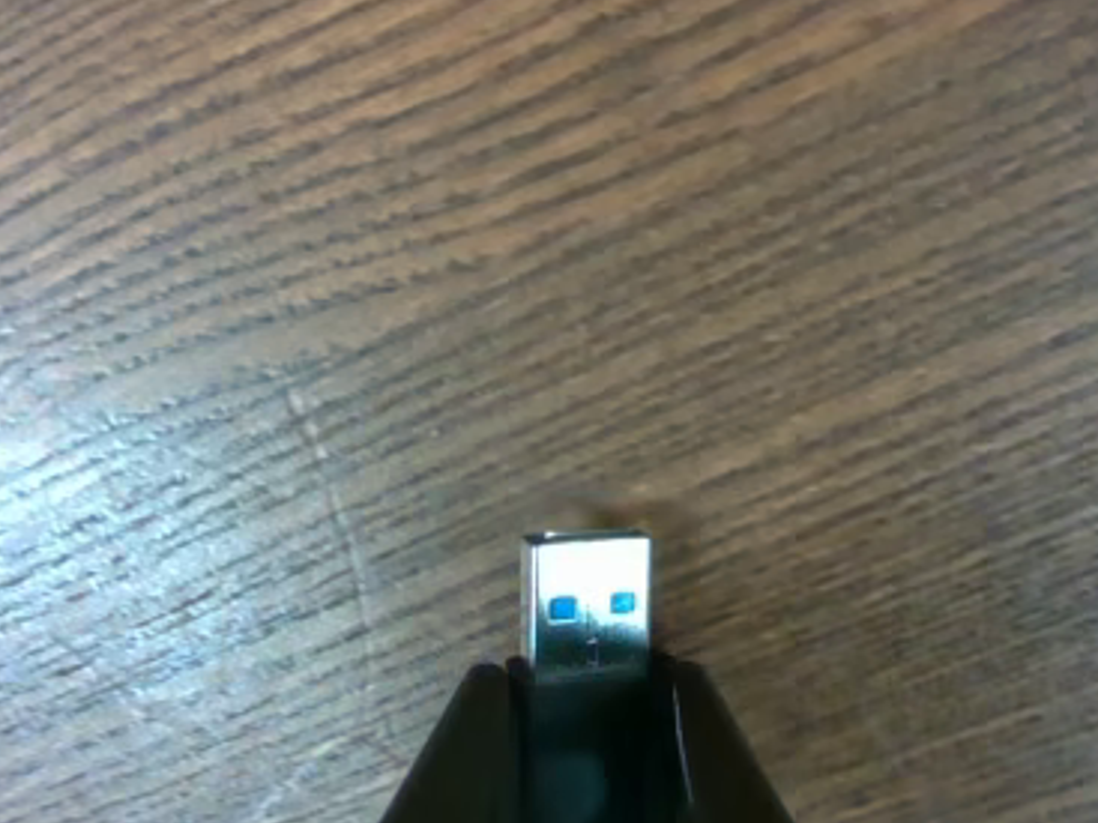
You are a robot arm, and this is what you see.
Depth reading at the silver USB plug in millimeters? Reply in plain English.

Maybe 93 mm.

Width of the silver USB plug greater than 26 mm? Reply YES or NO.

NO.

